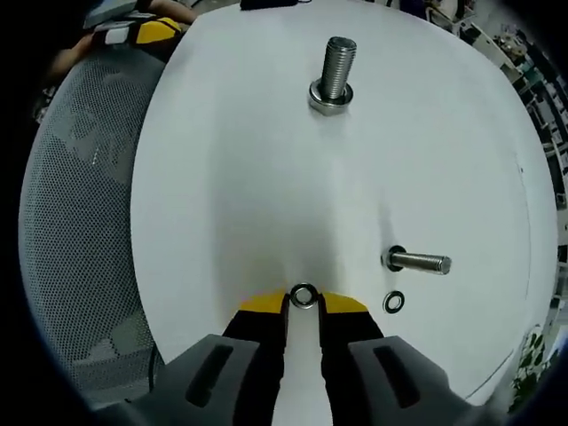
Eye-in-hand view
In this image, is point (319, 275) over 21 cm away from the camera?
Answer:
no
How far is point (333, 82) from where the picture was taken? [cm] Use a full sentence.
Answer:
From where the picture was taken, point (333, 82) is about 10.8 cm away.
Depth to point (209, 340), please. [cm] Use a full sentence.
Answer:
In this image, the depth of point (209, 340) is roughly 5.5 cm.
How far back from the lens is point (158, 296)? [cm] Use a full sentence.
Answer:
The estimated depth of point (158, 296) from the camera is 12.1 cm.
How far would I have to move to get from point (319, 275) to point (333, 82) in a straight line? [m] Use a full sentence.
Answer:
Taking depth into account, point (319, 275) and point (333, 82) are 0.137 m apart.
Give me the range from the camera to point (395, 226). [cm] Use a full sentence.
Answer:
From the lens, point (395, 226) is about 12.8 cm away.
